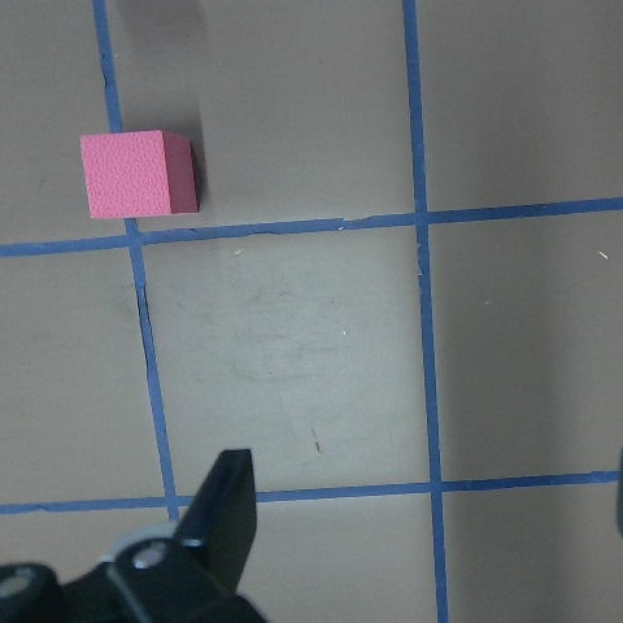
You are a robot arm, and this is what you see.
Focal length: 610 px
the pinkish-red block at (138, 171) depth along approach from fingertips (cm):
29.5
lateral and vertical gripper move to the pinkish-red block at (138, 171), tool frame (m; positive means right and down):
[-0.201, -0.078]
